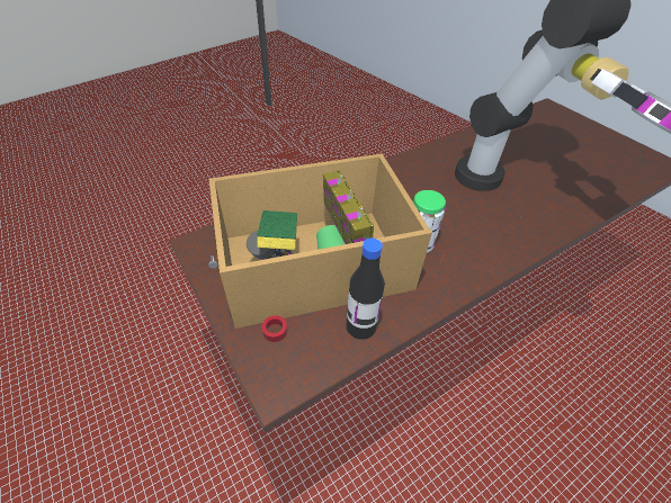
Say which is nearer to the lens: the can at [662, 114] or pixel [300, 163]. the can at [662, 114]
pixel [406, 262] vs the bottle at [366, 293], which is further away pixel [406, 262]
Nearer to camera: the box at [346, 209], or pixel [356, 188]? the box at [346, 209]
Range to pixel [480, 135]? approximately 100.5 cm
I'd like to know the distance between the box at [346, 209] and pixel [435, 218]. approximately 20.8 cm
For this image, is pixel [399, 275] less than 100 cm away from the camera? True or false? true
